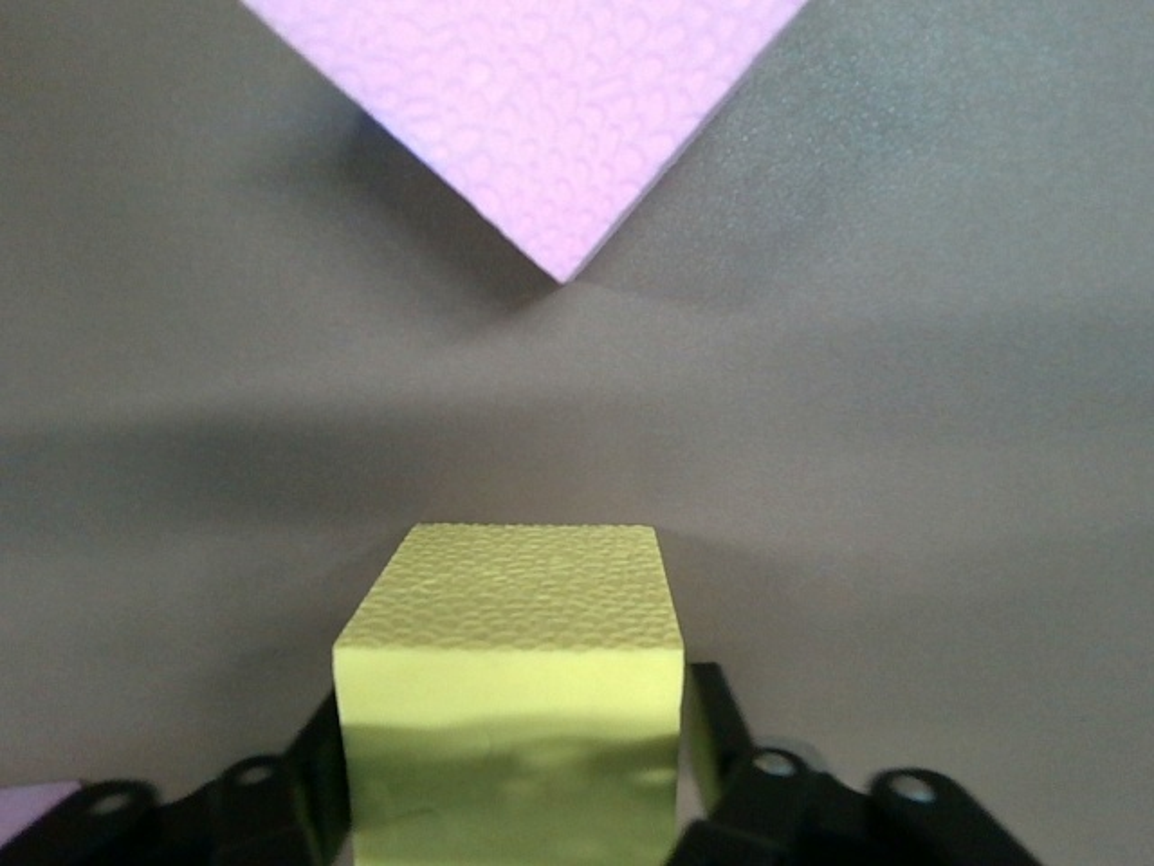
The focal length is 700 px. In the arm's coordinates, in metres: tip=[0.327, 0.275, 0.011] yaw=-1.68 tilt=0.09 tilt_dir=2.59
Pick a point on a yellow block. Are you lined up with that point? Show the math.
Yellow block: at (514, 713)
Going straight down, the gripper lands at: (535, 689)
Offset right in the image ≈ 0.001 m
Offset up in the image ≈ 0.024 m (as if seen from straight overhead; perspective puts the point's pixel below the landing spot)
Image right, in the arm's axes = (cos(yaw), sin(yaw)) = (cos(-1.68), sin(-1.68)) = (-0.109, -0.994)
Image up, in the arm's axes = (-sin(yaw), cos(yaw)) = (0.994, -0.109)
Move = offset right * image right + offset up * image up = 0.001 * (-0.109, -0.994) + 0.024 * (0.994, -0.109) = (0.024, -0.004) m
New position = tip + move = (0.327, 0.275) + (0.024, -0.004) = (0.351, 0.271) m
Length of the move = sqrt(0.024^2 + (-0.004)^2) = 0.024 m
Lined up (within 0.02 m)? 0.024 >= 0.02, so no
